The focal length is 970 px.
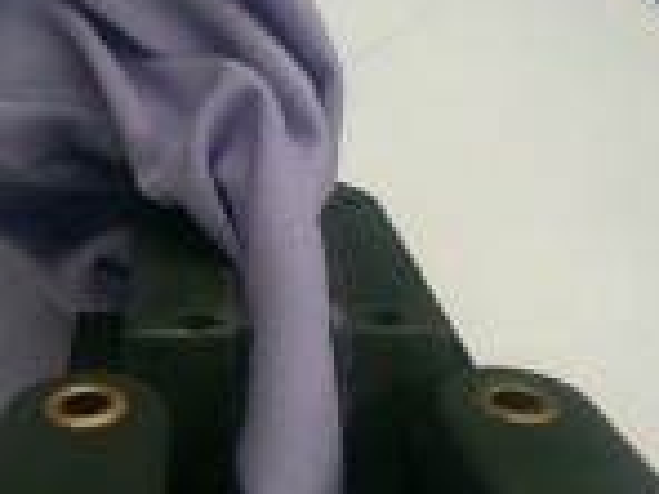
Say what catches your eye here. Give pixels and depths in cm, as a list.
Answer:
- cloth (100,33): 11.6 cm

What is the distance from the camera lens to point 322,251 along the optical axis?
105 mm

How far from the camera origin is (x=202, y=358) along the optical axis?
0.085 meters

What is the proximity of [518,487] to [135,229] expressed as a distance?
52mm

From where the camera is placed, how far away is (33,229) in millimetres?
126

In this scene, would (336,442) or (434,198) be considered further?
(434,198)

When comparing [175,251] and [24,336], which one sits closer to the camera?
[175,251]

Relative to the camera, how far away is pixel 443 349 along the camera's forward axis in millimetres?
90

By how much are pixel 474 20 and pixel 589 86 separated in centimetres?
6.1

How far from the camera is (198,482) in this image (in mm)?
85

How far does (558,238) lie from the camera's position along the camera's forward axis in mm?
401

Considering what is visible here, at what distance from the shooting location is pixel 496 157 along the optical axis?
16.35 inches

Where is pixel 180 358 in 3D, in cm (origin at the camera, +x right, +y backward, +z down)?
(-1.3, -8.4, 1.0)

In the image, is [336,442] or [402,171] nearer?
[336,442]

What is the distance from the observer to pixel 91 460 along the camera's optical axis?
0.070m

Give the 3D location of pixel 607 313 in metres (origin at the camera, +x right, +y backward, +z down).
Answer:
(0.105, -0.387, 0.027)

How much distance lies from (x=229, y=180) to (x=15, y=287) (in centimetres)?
5.4

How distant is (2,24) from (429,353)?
6.9 cm
